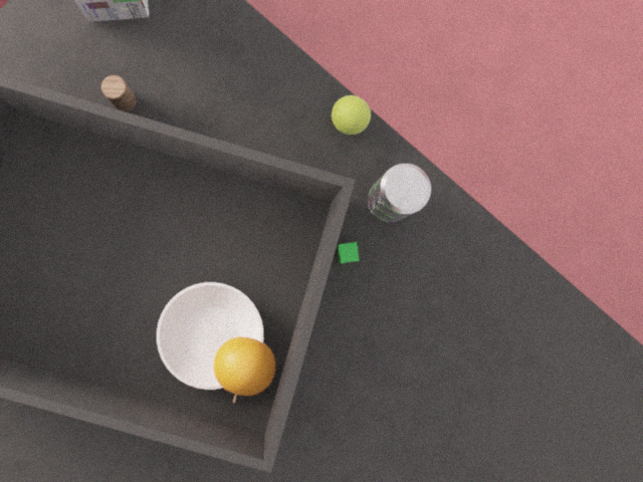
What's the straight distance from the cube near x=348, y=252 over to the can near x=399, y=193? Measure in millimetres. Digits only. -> 134
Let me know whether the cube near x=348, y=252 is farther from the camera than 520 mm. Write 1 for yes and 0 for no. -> 1
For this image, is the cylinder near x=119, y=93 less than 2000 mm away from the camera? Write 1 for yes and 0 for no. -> 1
